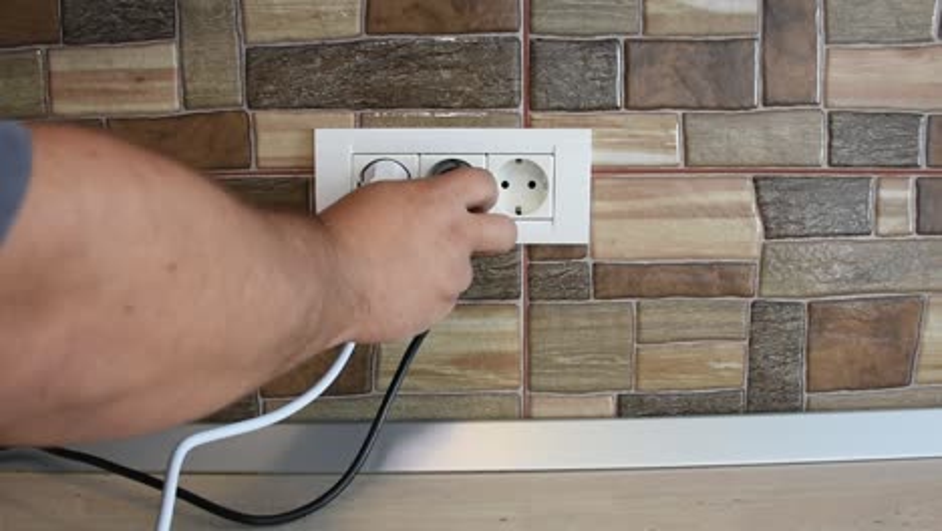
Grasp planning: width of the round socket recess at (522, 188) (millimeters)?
36 mm wide.
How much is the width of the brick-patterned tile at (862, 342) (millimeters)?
Around 80 mm across.
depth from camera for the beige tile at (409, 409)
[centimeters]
Roughly 86 cm from the viewpoint.
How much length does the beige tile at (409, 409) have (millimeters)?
That's around 174 mm.
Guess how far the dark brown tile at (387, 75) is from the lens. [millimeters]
About 830 mm from the camera.
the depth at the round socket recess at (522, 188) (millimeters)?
Around 824 mm.
